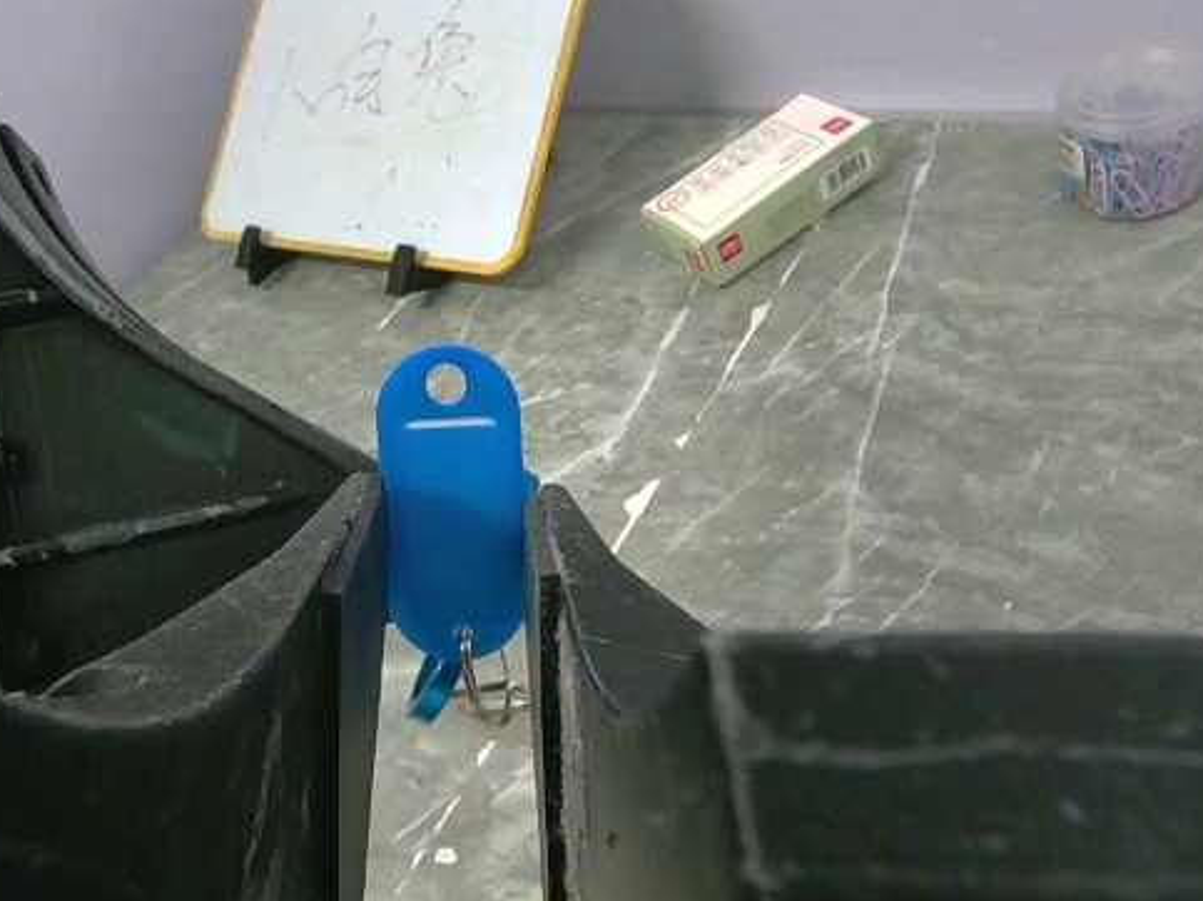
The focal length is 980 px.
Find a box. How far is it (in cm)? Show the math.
Location: (810, 155)
Edge pixels: (670, 255), (865, 117)
Size in the image = sqrt((865 - 670)**2 + (255 - 117)**2) = 239 px
Real size ~ 11.9 cm
Depth = focal length * real size / size in the image = 980 * 11.9 / 239 = 48.8 cm
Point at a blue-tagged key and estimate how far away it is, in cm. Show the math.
Location: (457, 479)
Edge pixels: (449, 346), (471, 659)
Size in the image = sqrt((471 - 449)**2 + (659 - 346)**2) = 314 px
Real size ~ 4.9 cm
Depth = focal length * real size / size in the image = 980 * 4.9 / 314 = 15.3 cm
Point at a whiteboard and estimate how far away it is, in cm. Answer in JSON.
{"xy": [407, 68], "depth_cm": 61.8}
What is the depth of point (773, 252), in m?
0.508
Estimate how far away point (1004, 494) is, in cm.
36.5
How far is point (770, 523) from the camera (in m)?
0.394
